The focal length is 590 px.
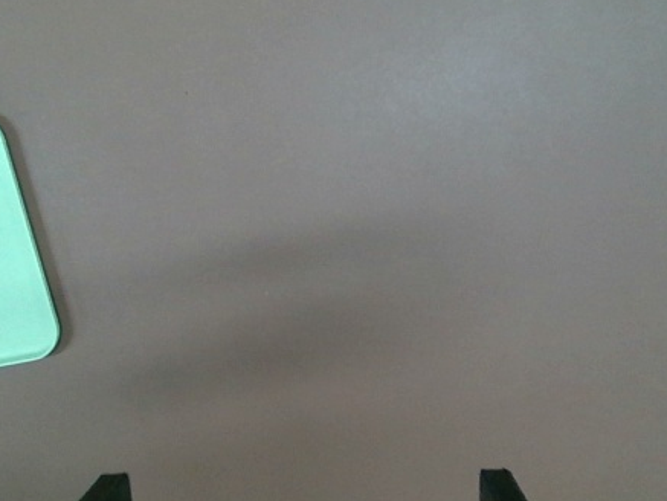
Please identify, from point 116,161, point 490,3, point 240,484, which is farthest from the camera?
point 240,484

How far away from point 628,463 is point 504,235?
284 millimetres

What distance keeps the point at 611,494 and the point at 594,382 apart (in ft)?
0.428

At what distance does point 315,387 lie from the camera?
0.629 m

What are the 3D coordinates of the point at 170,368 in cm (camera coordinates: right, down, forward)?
(-17.6, 12.8, 63.7)

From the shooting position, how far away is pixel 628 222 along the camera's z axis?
57.8cm

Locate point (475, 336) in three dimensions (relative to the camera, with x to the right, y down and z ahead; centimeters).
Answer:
(14.7, 8.9, 60.7)

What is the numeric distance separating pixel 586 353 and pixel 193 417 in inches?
16.72

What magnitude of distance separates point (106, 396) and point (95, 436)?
0.164ft

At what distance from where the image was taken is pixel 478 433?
0.623 meters

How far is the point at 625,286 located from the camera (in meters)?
0.588

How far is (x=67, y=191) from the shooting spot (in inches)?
24.17

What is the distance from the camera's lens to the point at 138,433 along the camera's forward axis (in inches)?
25.67

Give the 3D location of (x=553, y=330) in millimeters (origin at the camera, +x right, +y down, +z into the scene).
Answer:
(226, 82, 600)

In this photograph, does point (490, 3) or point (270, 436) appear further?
point (270, 436)

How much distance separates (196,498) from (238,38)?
496 millimetres

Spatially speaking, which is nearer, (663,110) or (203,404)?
(663,110)

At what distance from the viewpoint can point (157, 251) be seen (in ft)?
2.024

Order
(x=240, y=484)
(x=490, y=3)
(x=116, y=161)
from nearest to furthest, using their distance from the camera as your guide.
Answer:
1. (x=490, y=3)
2. (x=116, y=161)
3. (x=240, y=484)

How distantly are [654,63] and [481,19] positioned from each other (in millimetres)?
169

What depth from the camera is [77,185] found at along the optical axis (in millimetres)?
612

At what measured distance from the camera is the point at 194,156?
598mm

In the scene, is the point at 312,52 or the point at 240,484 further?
the point at 240,484
